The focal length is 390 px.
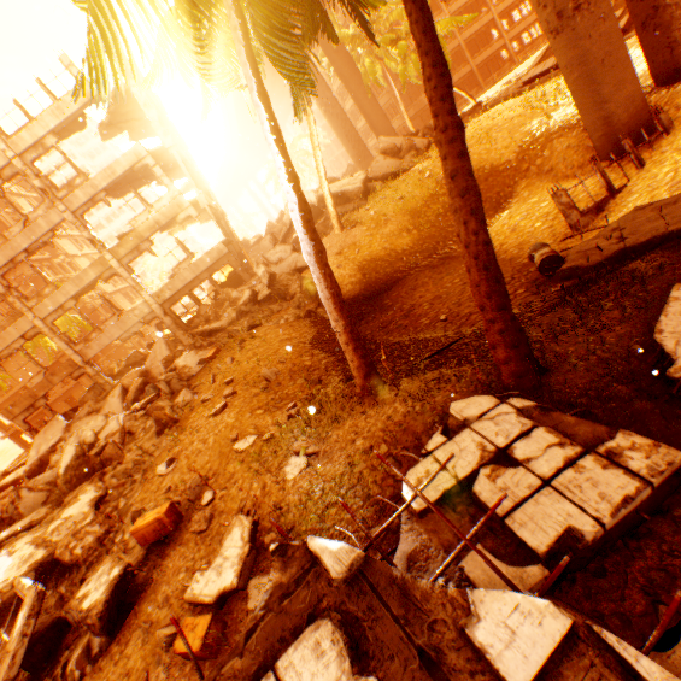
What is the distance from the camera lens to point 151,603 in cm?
589

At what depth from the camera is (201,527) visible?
20.6ft

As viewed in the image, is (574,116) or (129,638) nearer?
(129,638)

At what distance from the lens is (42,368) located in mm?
20833

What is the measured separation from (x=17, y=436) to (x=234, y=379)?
46.9 metres

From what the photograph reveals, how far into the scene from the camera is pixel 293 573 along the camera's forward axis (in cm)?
309

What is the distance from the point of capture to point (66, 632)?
6741mm

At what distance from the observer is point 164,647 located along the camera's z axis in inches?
196

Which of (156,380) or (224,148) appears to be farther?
(224,148)

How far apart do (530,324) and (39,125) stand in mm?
22963

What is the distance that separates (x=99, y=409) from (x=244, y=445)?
17.8 m

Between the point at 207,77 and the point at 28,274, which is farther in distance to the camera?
the point at 28,274

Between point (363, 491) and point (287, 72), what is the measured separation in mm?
5916

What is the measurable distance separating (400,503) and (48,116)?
23284mm

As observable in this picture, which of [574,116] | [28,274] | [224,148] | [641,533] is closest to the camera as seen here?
[641,533]

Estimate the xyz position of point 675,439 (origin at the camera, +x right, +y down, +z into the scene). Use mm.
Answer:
(3459, 1015, 4018)

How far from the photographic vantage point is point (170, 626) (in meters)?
5.25

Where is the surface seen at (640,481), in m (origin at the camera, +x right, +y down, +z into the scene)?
(2.51, 1.17, 3.26)

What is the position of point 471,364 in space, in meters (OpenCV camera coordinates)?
(2.18, 0.39, 6.41)

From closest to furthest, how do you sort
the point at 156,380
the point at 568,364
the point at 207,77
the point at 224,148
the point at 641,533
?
the point at 641,533
the point at 568,364
the point at 207,77
the point at 156,380
the point at 224,148

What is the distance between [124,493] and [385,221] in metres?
14.6

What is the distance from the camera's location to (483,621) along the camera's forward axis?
246 centimetres

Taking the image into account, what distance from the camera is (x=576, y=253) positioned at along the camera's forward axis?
772 centimetres
